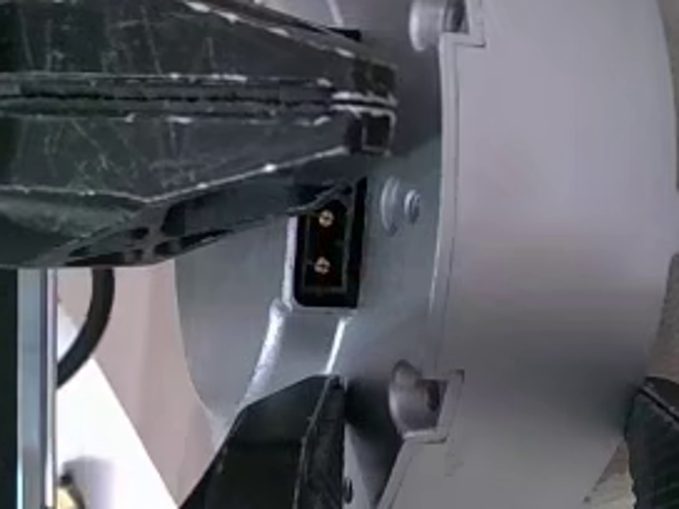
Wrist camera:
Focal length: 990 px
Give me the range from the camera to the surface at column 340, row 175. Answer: Roughly 88 mm
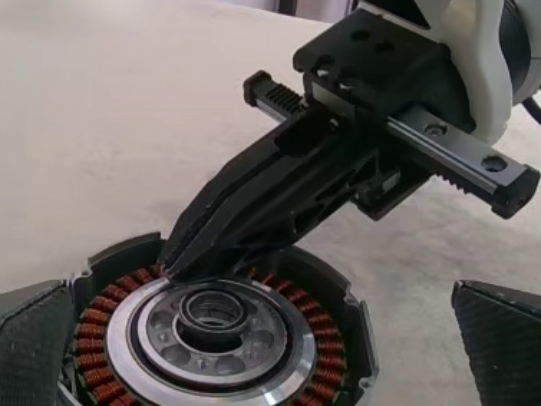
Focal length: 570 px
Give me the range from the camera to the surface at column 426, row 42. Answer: Roughly 170 mm
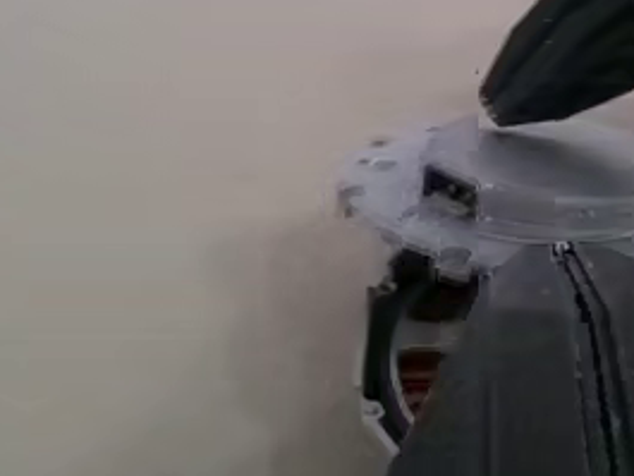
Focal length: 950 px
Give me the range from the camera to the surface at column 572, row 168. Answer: Roughly 168 mm
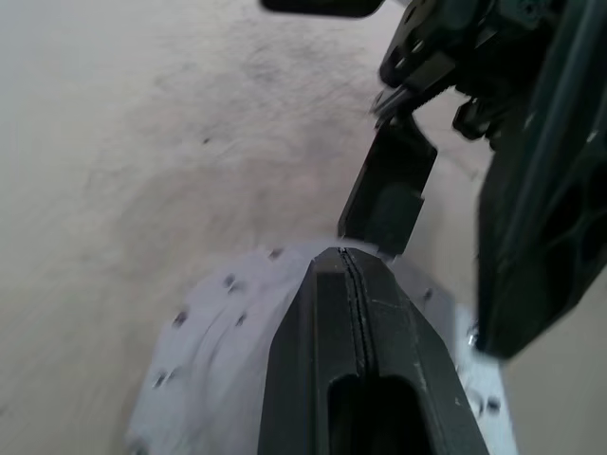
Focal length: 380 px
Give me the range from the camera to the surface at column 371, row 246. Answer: Roughly 124 mm
